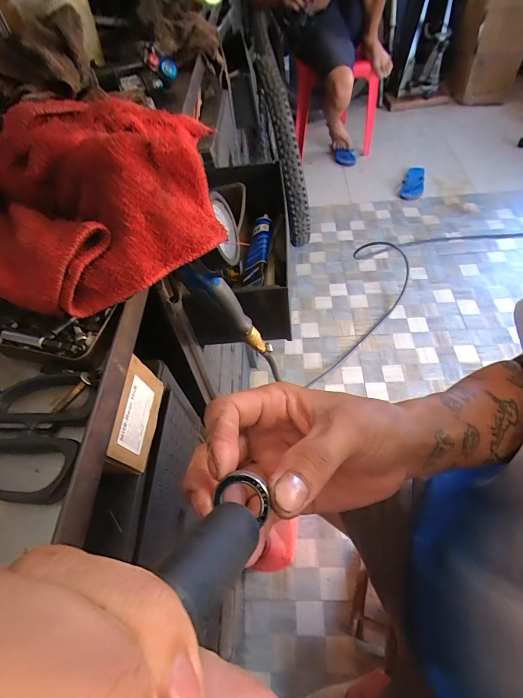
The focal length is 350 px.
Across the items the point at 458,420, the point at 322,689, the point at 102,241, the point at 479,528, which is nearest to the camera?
the point at 102,241

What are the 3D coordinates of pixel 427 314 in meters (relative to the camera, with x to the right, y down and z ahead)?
(0.644, -0.132, 1.343)

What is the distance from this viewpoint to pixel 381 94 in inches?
79.85

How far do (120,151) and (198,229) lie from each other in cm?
6.5

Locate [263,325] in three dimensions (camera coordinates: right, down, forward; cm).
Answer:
(0.2, -3.7, 55.9)

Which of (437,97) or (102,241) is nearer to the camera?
(102,241)

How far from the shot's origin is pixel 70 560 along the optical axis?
7.1 centimetres

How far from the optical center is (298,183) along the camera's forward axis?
112.1cm

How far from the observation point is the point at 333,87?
1371 millimetres

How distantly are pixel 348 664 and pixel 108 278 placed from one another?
103.7 centimetres

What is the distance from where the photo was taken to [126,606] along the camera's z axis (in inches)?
2.47

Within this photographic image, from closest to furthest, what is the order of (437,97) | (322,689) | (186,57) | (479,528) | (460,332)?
(479,528) → (186,57) → (322,689) → (460,332) → (437,97)

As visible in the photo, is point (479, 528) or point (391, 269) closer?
point (479, 528)

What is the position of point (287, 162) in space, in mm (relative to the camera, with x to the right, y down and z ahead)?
(79, -577, 1070)

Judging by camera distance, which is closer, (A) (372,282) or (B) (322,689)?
(B) (322,689)

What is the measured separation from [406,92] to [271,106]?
63.59 inches

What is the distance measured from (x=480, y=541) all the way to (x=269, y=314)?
370 mm

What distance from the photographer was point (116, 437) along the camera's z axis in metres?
0.270

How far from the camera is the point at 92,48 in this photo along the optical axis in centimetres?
57.1

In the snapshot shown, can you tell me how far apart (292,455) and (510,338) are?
4.658 feet

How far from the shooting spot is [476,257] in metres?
1.503

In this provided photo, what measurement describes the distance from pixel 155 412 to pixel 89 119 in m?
0.267

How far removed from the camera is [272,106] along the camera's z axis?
3.381 feet
